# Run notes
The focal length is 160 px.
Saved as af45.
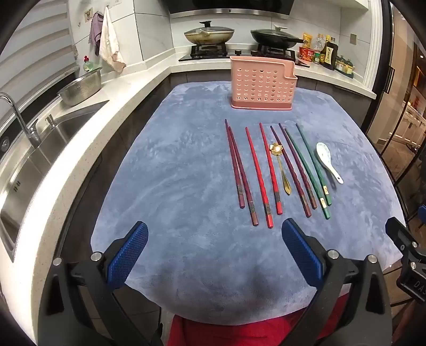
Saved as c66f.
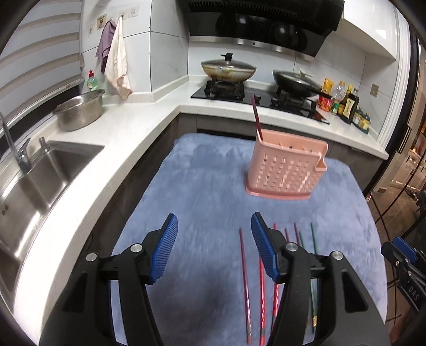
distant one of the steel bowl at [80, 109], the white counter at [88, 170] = steel bowl
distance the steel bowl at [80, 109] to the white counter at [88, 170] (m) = 0.341
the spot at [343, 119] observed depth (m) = 0.844
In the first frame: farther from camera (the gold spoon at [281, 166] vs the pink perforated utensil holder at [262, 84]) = pink perforated utensil holder
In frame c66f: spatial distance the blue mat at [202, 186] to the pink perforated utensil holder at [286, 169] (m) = 0.202
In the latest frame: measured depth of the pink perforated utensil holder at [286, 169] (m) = 0.325
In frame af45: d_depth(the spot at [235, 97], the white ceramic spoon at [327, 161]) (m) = 0.132
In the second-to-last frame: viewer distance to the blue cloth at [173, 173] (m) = 0.301
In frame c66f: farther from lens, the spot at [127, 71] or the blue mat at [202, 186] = spot at [127, 71]
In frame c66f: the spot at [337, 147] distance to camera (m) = 0.685
